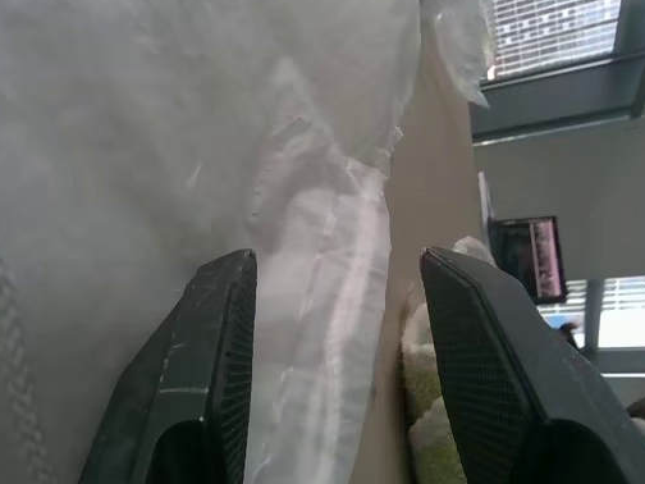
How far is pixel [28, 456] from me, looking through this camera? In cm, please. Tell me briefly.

Pixel [28, 456] has a depth from the camera of 6.0 centimeters.

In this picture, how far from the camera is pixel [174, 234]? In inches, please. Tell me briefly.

The depth of pixel [174, 234] is 3.5 inches.

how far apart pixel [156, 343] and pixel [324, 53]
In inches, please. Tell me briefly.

Pixel [324, 53] lies at a distance from pixel [156, 343] of about 4.4 inches.

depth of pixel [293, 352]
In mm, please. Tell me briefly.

Pixel [293, 352] lies at roughly 132 millimeters from the camera.

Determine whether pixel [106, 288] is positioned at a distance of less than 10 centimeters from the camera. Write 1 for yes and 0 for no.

1

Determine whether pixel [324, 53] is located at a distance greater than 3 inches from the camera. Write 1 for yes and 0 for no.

1

